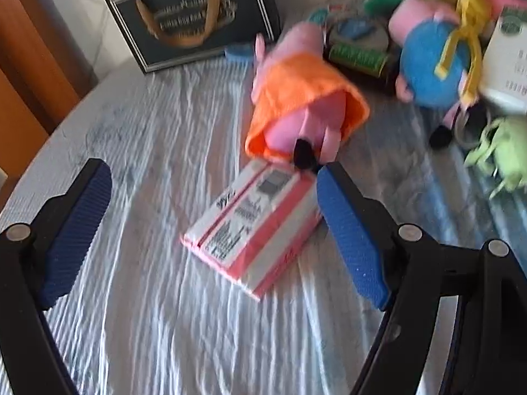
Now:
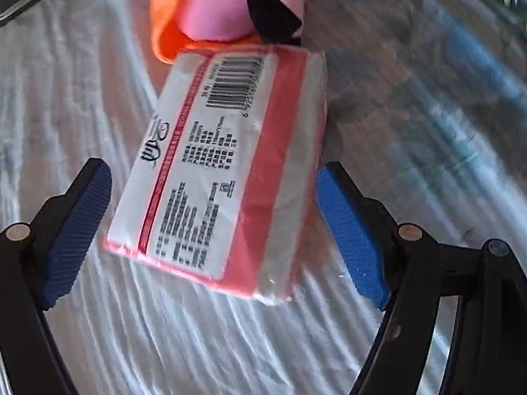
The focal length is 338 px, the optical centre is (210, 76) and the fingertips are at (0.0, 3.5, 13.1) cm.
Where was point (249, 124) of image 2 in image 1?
[270, 206]
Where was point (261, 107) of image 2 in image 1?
[279, 200]
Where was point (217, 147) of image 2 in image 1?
[251, 211]
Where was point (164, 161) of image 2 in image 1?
[226, 208]
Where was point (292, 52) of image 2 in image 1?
[308, 177]
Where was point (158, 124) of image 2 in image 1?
[230, 190]
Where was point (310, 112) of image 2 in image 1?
[303, 211]
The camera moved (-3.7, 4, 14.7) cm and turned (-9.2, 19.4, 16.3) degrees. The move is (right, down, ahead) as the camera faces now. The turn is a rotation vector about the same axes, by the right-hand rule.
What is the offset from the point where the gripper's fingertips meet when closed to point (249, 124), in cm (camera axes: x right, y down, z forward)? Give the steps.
In image 1: (270, 206)
Lens distortion: too large to triangulate
Depth ~ 13.9 cm
Right of the camera = (x - centre x) * depth / focal length = (249 - 210) * 13.9 / 338 = 1.6 cm
Down from the camera = (y - centre y) * depth / focal length = (124 - 76) * 13.9 / 338 = 2.0 cm
Offset = (right, down, depth) - fingertips = (1.6, 2.0, 13.9) - (0.0, 3.5, 13.1) = (1.6, -1.5, 0.8) cm
Between the fingers? maybe
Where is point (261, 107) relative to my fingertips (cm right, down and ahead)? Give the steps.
In image 1: (279, 200)
Lens distortion: too large to triangulate
Depth ~ 14.3 cm
Right of the camera = (x - centre x) * depth / focal length = (261 - 210) * 14.3 / 338 = 2.2 cm
Down from the camera = (y - centre y) * depth / focal length = (107 - 76) * 14.3 / 338 = 1.3 cm
Offset = (right, down, depth) - fingertips = (2.2, 1.3, 14.3) - (0.0, 3.5, 13.1) = (2.2, -2.2, 1.2) cm
Between the fingers? no
